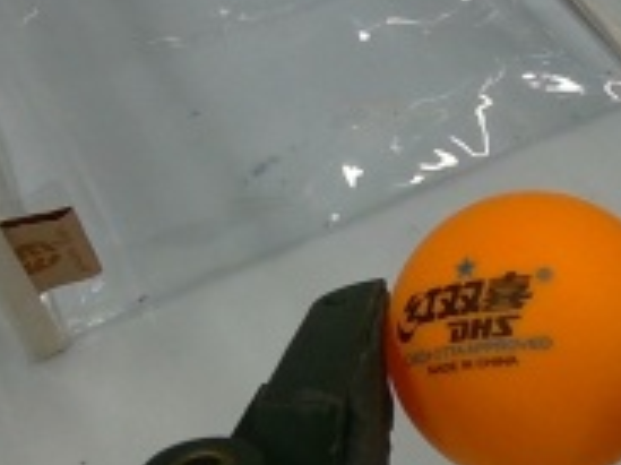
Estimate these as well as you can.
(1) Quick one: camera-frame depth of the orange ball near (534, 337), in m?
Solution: The depth is 0.065 m.
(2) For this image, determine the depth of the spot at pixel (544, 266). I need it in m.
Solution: The camera is 0.068 m from the spot at pixel (544, 266).
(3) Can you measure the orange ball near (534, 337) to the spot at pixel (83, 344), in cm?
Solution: It's about 20.3 cm.
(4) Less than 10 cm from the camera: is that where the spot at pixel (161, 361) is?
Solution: Nope
